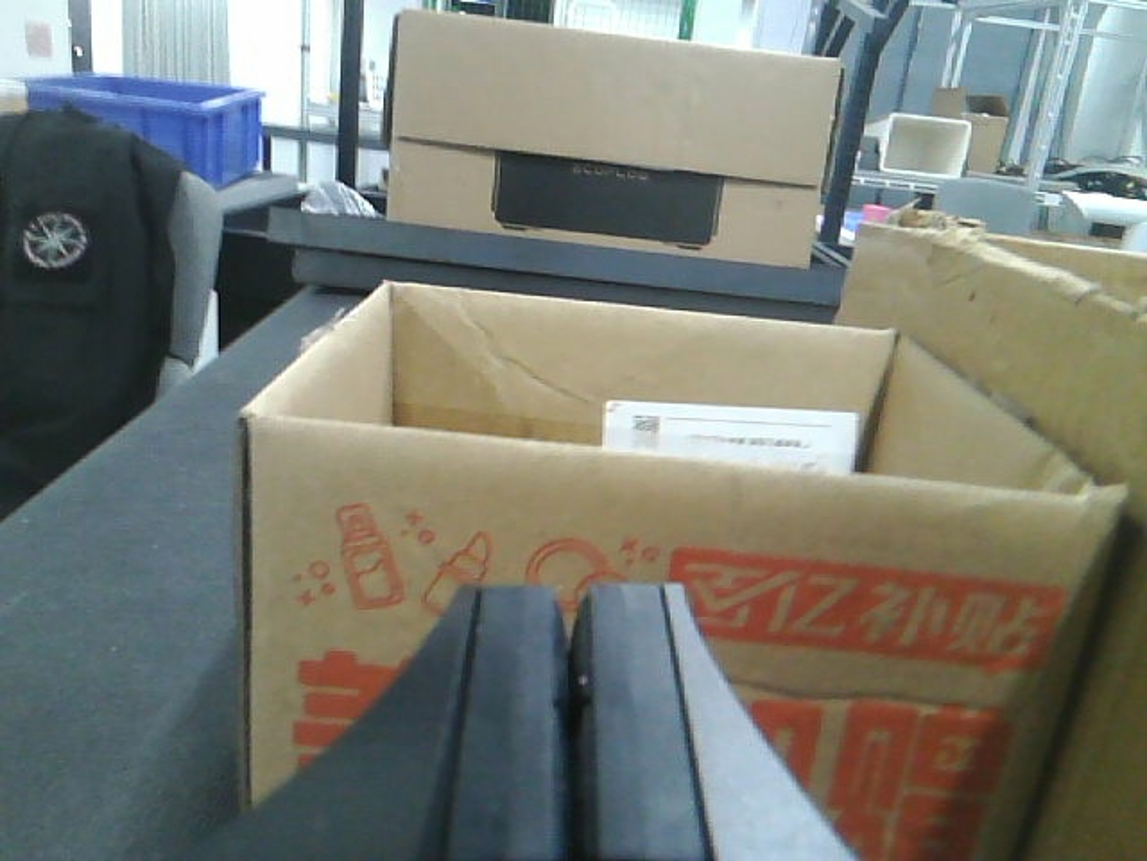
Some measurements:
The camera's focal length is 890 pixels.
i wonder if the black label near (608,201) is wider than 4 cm Yes
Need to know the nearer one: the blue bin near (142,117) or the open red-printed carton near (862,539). open red-printed carton
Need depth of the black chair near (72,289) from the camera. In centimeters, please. 95.4
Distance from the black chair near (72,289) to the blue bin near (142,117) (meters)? 0.434
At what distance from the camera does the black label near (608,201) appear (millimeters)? 935
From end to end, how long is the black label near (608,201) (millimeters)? 237
